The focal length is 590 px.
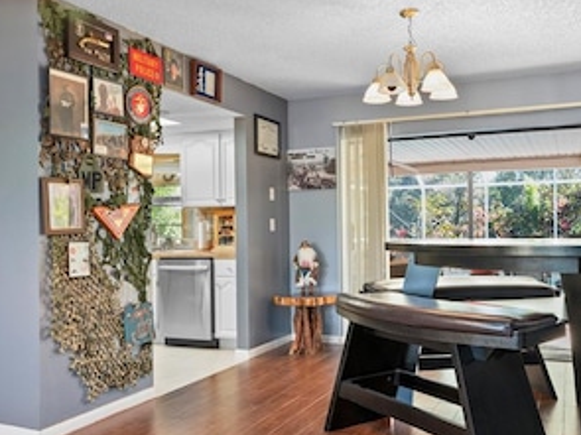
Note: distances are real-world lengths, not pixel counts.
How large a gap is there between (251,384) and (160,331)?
6.31 ft

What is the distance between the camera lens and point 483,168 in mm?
6387

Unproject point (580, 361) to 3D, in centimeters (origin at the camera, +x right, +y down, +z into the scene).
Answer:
(125, 62, 242)

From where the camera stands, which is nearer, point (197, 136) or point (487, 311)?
point (487, 311)

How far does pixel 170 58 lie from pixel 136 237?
135cm

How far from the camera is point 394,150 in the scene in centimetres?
575

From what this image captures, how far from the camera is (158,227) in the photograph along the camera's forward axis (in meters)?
6.62

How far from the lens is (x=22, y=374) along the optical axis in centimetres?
333

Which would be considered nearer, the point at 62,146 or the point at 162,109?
the point at 62,146

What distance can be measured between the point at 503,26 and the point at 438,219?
3.25 m

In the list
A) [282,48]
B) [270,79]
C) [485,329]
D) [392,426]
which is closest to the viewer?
[485,329]

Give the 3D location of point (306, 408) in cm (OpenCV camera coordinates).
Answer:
(11, 120, 367)

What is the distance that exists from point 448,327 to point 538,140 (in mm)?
3964

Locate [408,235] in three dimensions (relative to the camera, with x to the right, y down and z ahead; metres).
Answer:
(1.33, 0.20, 6.44)

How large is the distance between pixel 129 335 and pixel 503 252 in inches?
96.4

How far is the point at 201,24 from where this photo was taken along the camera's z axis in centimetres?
383

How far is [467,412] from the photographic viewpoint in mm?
2351

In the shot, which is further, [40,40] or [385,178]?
[385,178]

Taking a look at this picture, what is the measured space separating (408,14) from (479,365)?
2.15 meters

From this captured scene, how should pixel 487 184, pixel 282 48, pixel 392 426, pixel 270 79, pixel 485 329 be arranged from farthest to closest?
1. pixel 487 184
2. pixel 270 79
3. pixel 282 48
4. pixel 392 426
5. pixel 485 329

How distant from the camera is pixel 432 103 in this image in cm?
531

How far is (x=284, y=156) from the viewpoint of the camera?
5.90 metres

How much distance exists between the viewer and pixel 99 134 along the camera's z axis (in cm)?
368
